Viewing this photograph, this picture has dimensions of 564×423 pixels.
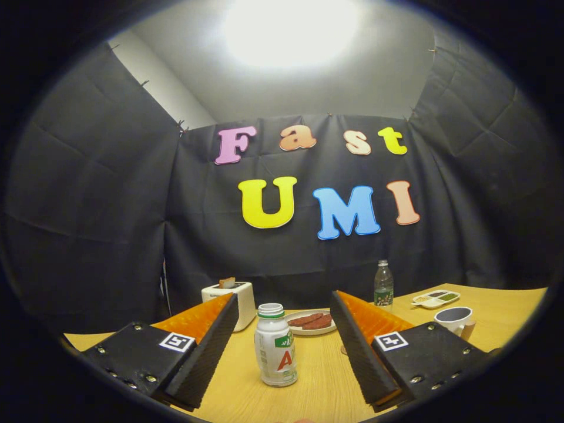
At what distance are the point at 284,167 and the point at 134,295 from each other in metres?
1.154

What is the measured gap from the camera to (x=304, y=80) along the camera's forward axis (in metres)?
1.581

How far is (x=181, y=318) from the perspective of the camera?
90 mm

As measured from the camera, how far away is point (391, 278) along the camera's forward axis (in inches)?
19.79

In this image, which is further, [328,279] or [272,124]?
[272,124]

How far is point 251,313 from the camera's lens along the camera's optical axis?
0.578 m

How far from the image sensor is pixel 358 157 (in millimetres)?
1141

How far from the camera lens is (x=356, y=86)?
1.488 meters

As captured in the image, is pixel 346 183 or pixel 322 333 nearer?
pixel 322 333

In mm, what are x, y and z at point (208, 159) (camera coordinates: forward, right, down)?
(1172, -489, -398)

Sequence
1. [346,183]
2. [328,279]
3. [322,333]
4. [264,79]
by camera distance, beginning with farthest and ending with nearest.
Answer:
[264,79] > [346,183] > [328,279] > [322,333]

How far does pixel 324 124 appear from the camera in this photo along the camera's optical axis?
124.7 cm

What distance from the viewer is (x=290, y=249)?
0.962m

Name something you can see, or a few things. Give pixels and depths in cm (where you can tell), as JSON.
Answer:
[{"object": "wooden table", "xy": [318, 388]}, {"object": "white toaster", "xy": [242, 299], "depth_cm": 54.2}, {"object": "small divided tray", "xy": [435, 298], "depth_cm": 46.2}, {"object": "white cup", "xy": [455, 320]}, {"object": "clear water bottle", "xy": [383, 285]}, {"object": "small white bottle", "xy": [275, 346], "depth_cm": 21.2}]

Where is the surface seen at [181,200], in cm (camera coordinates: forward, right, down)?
(103.7, -59.6, -8.3)

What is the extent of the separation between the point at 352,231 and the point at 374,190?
0.330 meters

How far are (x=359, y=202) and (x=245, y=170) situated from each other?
710 mm

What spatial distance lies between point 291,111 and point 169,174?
1713mm
